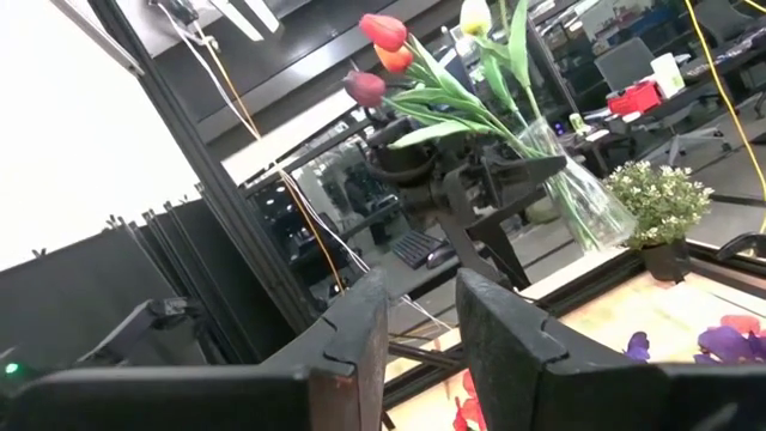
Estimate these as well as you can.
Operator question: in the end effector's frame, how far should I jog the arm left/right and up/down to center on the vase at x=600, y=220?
189 mm right, 77 mm down.
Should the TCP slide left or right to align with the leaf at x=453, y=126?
Right.
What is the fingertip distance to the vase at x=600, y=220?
321 mm.
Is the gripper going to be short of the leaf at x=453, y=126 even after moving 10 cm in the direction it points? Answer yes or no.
Yes.
